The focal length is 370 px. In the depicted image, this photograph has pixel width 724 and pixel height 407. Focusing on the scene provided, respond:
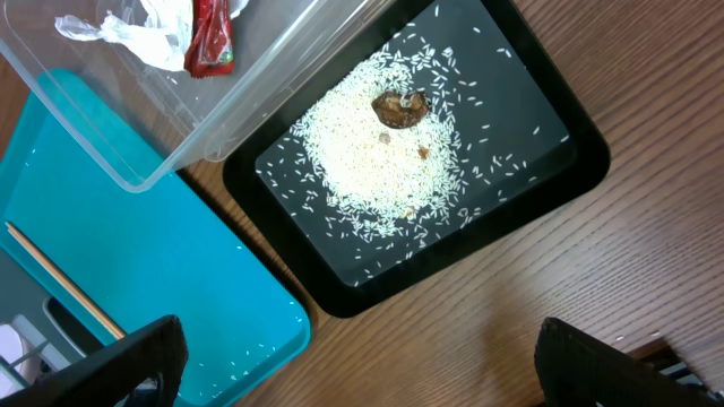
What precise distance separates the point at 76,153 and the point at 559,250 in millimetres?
524

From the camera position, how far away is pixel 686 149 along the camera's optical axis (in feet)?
0.867

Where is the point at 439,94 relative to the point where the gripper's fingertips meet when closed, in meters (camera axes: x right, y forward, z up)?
(0.066, 0.202, 0.122)

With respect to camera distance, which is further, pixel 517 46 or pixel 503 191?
pixel 503 191

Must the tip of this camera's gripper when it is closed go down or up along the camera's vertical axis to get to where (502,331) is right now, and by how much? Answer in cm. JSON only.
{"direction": "down", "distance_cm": 9.1}

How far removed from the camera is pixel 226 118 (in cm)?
27.1

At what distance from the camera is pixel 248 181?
0.367 meters

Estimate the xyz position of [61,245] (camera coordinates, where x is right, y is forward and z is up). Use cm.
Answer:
(-39.5, 48.3, -5.8)

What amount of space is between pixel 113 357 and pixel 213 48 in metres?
0.301

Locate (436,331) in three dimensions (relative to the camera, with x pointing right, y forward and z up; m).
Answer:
(0.079, 0.374, -0.133)

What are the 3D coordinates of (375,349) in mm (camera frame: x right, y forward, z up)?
(18, 402, -162)

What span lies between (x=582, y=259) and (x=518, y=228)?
0.072 metres

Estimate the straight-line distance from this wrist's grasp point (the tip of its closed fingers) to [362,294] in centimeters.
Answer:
28.3

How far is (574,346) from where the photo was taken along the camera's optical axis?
0.258ft

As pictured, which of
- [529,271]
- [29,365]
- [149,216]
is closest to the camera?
[529,271]

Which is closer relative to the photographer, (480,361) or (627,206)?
(627,206)

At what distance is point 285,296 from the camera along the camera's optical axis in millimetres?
408

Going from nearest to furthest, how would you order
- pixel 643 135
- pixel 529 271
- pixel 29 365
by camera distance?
pixel 643 135
pixel 529 271
pixel 29 365

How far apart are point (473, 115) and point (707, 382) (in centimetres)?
30.8

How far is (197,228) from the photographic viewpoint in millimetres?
412

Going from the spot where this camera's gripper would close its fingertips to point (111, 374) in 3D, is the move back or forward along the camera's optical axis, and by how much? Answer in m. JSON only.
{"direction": "back", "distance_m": 0.027}

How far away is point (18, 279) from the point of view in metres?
0.488

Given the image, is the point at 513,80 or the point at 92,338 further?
the point at 92,338

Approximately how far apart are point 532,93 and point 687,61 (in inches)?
3.81

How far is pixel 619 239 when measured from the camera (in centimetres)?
29.7

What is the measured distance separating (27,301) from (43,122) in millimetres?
243

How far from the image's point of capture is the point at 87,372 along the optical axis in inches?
2.51
